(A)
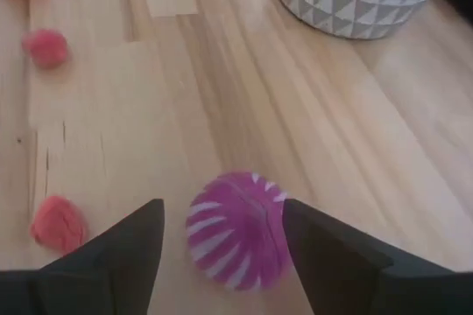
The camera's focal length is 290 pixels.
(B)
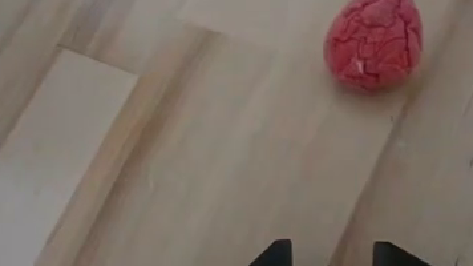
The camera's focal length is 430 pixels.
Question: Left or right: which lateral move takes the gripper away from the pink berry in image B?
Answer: Left.

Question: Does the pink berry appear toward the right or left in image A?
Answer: Left.

